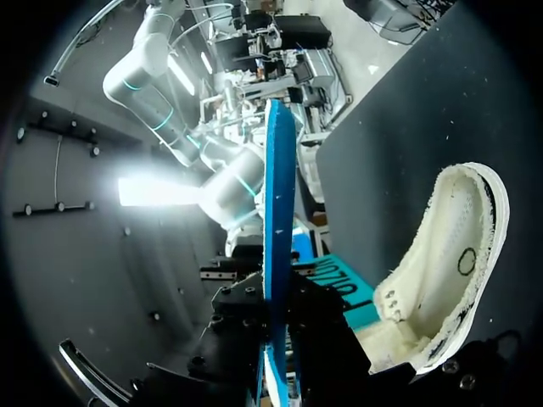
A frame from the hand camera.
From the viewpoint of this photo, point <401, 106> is 0.5 feet away.
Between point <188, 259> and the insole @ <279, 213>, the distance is 15.9 feet.
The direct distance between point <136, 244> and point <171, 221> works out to 4.7 feet.
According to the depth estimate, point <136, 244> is 7.3 feet from the camera.
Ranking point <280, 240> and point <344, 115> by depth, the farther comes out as point <344, 115>.
